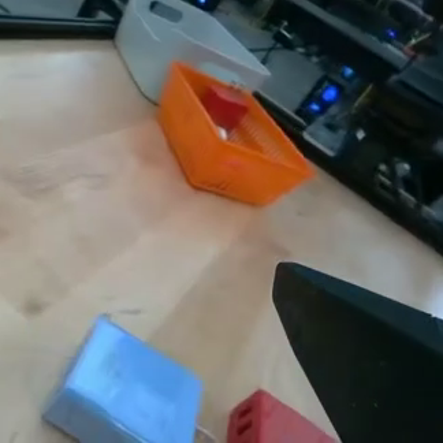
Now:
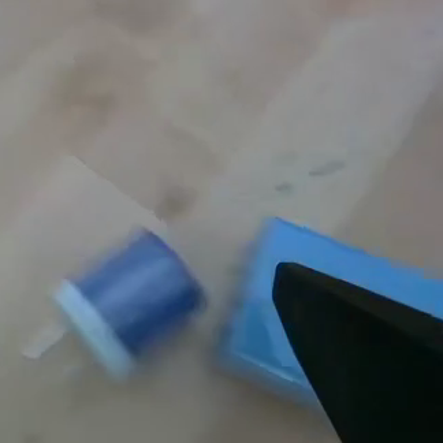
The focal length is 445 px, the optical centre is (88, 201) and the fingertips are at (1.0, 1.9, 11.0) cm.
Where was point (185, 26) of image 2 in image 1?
[58, 204]
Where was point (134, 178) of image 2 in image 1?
[7, 284]
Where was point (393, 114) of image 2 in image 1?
[175, 288]
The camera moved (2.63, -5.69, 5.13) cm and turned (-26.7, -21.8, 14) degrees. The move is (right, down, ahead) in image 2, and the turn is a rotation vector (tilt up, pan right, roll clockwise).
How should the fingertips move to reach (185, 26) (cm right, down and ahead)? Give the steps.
Same point in image 1: (58, 204)
Lens distortion: small
Without the rotation = (58, 204) rotated by (26.7, 21.8, -14) degrees = (213, -40)
Disparity in y = -40 - 26 = -66 px
Pixels from centre = -40 - 201 = -241 px
Depth = (focal length * move down - pixels from centre * move ahead) / disparity = (445 * (-5.69) - (-241) * 5.13) / (-66) = (-2532.05 - (-1236.33)) / (-66) = -1295.72 / (-66) = 19.6 cm
Right of the camera = (x - centre x) * depth / focal length = (185 - 88) * 19.6 / 445 = 4.3 cm
Down from the camera = (y - centre y) * depth / focal length = (26 - 201) * 19.6 / 445 = -7.7 cm
Offset = (right, down, depth) - fingertips = (4.3, -7.7, 19.6) - (1.0, 1.9, 11.0) = (3.3, -9.6, 8.6) cm
If I closed now, would that point be between the fingertips? no
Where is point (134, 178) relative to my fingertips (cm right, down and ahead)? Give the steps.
Same point in image 1: (7, 284)
Lens distortion: small
Without the rotation = (7, 284) rotated by (26.7, 21.8, -14) degrees = (177, 68)
Disparity in y = 68 - 178 = -110 px
Pixels from centre = 68 - 201 = -133 px
Depth = (focal length * move down - pixels from centre * move ahead) / disparity = (445 * (-5.69) - (-133) * 5.13) / (-110) = (-2532.05 - (-682.29)) / (-110) = -1849.76 / (-110) = 16.8 cm
Right of the camera = (x - centre x) * depth / focal length = (134 - 88) * 16.8 / 445 = 1.7 cm
Down from the camera = (y - centre y) * depth / focal length = (178 - 201) * 16.8 / 445 = -0.9 cm
Offset = (right, down, depth) - fingertips = (1.7, -0.9, 16.8) - (1.0, 1.9, 11.0) = (0.7, -2.8, 5.8) cm
If I closed now, would that point be between the fingertips? no
